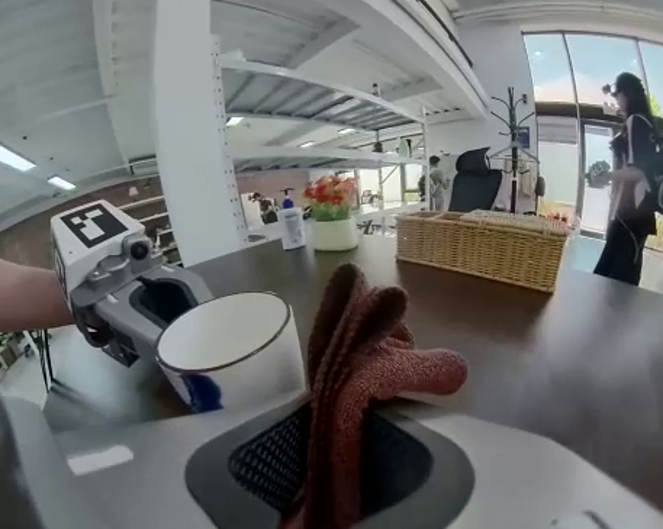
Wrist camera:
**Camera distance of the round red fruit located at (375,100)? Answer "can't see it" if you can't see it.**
can't see it

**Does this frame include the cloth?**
yes

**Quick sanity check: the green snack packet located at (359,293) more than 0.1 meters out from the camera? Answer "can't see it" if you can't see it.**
can't see it

